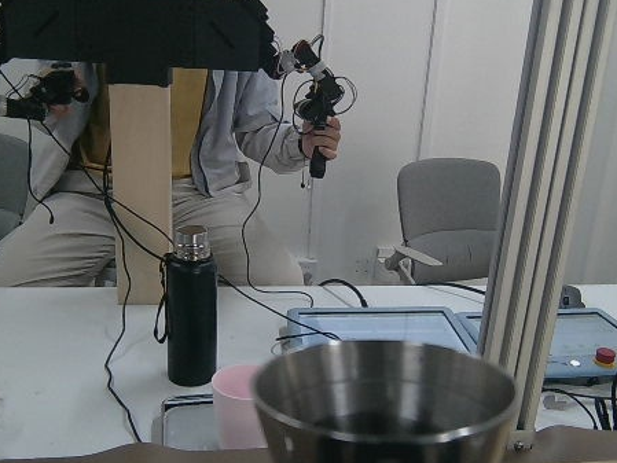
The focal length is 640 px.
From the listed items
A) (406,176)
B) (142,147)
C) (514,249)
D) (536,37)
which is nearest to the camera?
(536,37)

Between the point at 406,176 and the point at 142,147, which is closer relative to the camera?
the point at 142,147

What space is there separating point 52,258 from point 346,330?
703 millimetres

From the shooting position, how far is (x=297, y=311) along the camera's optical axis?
3.635 ft

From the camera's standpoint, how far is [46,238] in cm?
140.1

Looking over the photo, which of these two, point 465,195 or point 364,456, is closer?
point 364,456

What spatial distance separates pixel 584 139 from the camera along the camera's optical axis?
53.7cm

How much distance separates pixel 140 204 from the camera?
112.3cm

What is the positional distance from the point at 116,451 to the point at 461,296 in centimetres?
86.3

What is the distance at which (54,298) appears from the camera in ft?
3.882

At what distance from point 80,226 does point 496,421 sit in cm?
134.2

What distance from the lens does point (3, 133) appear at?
2.166m

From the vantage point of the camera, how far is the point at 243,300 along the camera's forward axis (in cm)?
122.5

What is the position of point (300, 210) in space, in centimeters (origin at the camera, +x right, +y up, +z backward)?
(-3.3, 8.2, -255.9)

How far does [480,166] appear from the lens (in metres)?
2.206

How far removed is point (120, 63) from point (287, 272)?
1.789 feet

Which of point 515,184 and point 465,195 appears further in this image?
point 465,195

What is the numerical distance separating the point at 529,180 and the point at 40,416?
0.661m

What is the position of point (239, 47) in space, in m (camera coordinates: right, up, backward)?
(-0.113, 0.303, -1.072)

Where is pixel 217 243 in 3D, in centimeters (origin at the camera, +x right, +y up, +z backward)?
(-20.1, -2.8, -142.1)

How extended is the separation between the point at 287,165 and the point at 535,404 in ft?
3.207

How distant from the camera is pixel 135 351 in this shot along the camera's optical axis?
100.4cm

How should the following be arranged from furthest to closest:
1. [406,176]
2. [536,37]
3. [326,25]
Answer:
[326,25], [406,176], [536,37]
